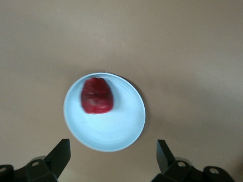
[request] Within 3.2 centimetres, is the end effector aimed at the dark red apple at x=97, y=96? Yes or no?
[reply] no
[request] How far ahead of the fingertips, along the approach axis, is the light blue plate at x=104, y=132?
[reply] The light blue plate at x=104, y=132: 8.2 inches.
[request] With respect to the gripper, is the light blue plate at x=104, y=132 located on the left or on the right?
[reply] It's left for the light blue plate at x=104, y=132.
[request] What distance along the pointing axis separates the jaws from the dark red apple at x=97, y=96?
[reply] I'd say 4.7 inches.
